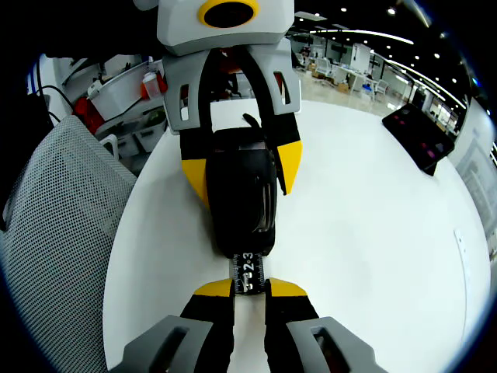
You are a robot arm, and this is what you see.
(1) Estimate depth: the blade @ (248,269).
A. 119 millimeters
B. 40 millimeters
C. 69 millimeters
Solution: A. 119 millimeters
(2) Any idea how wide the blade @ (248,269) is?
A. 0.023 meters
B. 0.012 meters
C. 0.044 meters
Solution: A. 0.023 meters
